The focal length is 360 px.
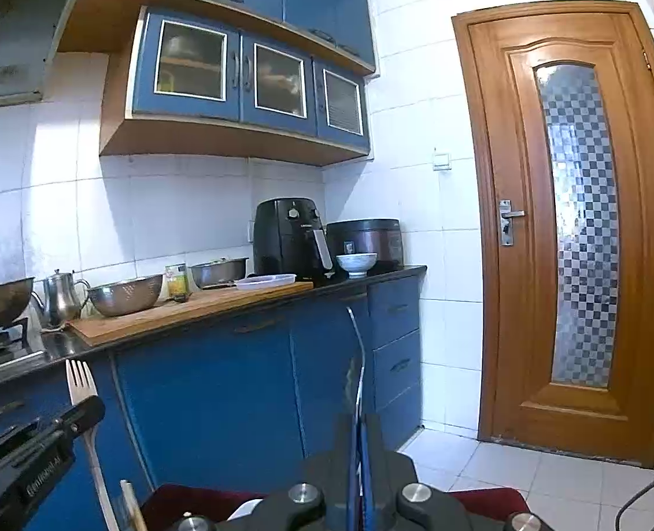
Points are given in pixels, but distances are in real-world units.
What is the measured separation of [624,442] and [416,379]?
100.8cm

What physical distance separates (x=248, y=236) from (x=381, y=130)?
0.782m

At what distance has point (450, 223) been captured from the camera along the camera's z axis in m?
1.430

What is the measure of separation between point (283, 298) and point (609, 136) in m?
1.305

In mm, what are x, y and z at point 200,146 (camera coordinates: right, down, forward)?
(-460, -452, 1203)

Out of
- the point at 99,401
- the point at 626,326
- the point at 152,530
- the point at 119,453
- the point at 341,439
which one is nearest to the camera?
the point at 341,439

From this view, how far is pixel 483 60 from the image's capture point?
1.240 m

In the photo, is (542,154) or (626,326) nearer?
(626,326)

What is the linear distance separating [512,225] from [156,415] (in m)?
1.329

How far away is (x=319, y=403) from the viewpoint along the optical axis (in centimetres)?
101.7

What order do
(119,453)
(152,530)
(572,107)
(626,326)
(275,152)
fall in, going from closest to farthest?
(152,530) < (119,453) < (626,326) < (572,107) < (275,152)

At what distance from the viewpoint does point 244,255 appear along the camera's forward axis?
4.774 feet

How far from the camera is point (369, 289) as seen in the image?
123.2 centimetres

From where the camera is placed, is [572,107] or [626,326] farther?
[572,107]

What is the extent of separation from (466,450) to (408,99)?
161.0 centimetres

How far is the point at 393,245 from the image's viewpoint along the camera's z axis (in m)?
1.440

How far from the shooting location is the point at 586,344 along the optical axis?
3.540 feet

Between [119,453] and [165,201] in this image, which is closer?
[119,453]

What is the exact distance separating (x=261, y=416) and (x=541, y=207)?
121.3cm

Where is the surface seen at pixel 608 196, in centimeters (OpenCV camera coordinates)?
(101.6, -31.8, 99.6)

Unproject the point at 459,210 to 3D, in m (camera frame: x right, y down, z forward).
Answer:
(0.542, -0.246, 1.396)

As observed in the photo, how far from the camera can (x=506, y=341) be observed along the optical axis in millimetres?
1291

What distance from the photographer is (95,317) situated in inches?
31.64
